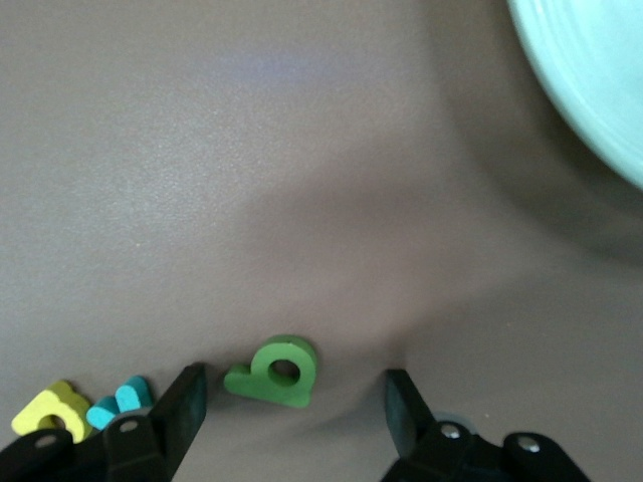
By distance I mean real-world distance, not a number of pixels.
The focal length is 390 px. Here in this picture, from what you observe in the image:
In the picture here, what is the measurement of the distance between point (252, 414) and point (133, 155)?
108 mm

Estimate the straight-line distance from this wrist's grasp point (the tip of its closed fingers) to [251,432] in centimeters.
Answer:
2.6

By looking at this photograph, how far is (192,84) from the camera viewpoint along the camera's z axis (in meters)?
0.134

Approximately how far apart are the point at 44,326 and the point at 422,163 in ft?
0.514

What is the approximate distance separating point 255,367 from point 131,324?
51 mm

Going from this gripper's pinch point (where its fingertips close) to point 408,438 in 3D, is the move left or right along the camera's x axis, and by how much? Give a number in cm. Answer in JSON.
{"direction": "right", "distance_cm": 3.6}

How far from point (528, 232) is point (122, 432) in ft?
0.467

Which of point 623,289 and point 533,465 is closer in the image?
point 533,465

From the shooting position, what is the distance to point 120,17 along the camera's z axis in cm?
13.1

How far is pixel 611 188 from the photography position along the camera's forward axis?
13.0 cm

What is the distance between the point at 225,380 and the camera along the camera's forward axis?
14.5cm

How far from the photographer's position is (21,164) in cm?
14.1

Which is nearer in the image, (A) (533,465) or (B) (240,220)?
(A) (533,465)

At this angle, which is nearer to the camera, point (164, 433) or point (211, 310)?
point (164, 433)

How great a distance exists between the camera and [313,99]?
132 millimetres

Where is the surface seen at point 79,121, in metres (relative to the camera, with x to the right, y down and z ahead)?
(-0.087, -0.044, 0.138)

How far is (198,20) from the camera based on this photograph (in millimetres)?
130

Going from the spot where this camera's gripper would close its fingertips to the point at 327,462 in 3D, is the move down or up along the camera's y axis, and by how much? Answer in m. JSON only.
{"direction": "down", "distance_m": 0.028}

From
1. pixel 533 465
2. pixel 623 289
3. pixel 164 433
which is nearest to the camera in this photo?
pixel 533 465

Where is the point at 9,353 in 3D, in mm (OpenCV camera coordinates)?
(-125, 44, 154)

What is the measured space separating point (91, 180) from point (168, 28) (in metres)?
0.060

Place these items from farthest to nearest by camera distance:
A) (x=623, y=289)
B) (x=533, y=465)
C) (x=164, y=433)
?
(x=623, y=289)
(x=164, y=433)
(x=533, y=465)

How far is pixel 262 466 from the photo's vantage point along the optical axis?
15.6cm

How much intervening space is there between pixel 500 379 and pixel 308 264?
0.084 meters

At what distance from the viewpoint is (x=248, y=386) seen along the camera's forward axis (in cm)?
14.5

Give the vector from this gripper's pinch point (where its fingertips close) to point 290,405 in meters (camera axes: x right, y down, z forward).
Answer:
(-0.002, 0.001, -0.019)

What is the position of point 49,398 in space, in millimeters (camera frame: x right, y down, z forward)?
(-105, 60, 147)
